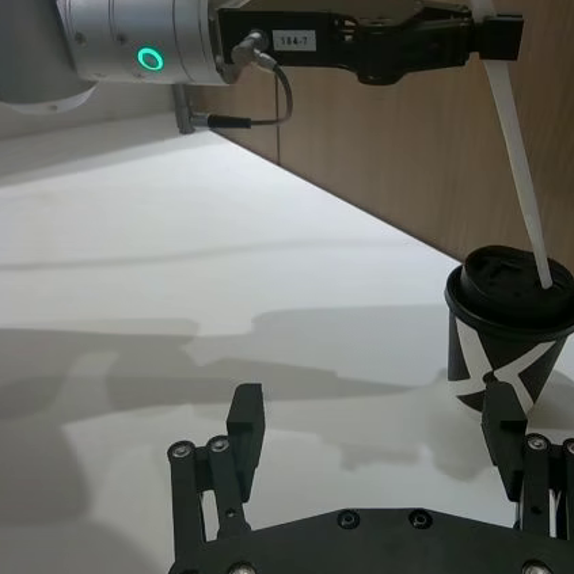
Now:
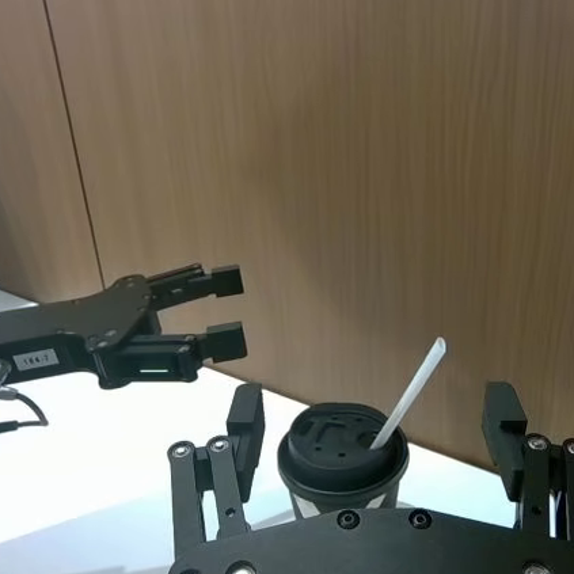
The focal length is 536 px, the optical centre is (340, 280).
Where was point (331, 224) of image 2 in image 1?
[541, 66]
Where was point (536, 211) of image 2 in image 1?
out of view
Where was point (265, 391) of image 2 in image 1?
[421, 243]
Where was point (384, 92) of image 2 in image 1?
out of view
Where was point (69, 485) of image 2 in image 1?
[236, 282]
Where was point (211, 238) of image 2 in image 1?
hidden
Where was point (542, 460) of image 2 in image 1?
on the gripper
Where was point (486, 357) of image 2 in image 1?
out of view
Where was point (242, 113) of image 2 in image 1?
out of view
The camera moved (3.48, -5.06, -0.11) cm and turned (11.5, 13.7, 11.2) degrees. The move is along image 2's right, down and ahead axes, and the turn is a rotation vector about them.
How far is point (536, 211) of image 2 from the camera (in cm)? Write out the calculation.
Match in image 1: out of view, so can't triangulate
Depth: about 38.0 cm
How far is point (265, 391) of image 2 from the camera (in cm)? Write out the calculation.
Match in image 1: (421, 243)
Lens distortion: small
With the camera's turn undone = (421, 243) rotated by (-11.5, -13.7, -11.2) degrees = (294, 348)
Disparity in y = 348 - 391 = -43 px
Pixels from centre = 348 - 280 = 68 px
Depth = (focal length * move down - pixels from centre * move ahead) / disparity = (536 * (-5.06) - 68 * (-0.11)) / (-43) = (-2712.16 - (-7.48)) / (-43) = -2704.68 / (-43) = 62.9 cm
